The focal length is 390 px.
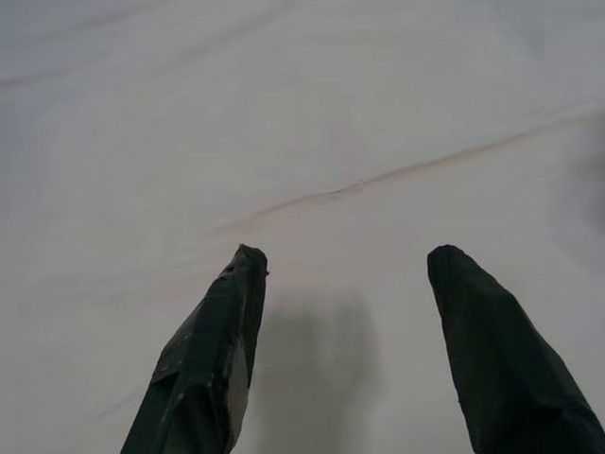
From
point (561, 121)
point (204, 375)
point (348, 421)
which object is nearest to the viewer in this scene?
point (204, 375)

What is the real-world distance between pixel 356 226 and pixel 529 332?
25.1 centimetres

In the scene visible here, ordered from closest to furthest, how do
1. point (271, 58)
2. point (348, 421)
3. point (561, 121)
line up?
point (348, 421) → point (561, 121) → point (271, 58)

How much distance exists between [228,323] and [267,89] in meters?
0.37

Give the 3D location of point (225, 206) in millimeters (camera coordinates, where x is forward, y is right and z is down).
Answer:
(357, -75, -19)

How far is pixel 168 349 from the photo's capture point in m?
0.07

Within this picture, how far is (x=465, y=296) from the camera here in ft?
0.28

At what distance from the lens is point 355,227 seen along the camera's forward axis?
319 millimetres

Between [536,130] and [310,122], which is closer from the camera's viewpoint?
[536,130]

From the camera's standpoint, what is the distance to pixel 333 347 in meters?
0.28

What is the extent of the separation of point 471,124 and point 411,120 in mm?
50

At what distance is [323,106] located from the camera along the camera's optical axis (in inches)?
14.86

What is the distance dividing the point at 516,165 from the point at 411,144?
0.279ft

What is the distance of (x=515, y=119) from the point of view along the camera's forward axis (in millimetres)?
325

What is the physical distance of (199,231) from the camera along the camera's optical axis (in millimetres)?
352

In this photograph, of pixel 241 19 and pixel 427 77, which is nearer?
pixel 427 77

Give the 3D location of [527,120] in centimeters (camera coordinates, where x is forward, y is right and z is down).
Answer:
(32.2, 18.5, -8.9)

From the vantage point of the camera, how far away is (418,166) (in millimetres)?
328

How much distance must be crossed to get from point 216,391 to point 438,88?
357 mm

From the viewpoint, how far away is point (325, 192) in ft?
1.11

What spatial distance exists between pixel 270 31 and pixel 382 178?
23.7 cm

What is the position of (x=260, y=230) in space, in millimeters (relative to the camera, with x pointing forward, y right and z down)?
(339, -40, 3)

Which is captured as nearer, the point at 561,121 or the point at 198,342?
the point at 198,342
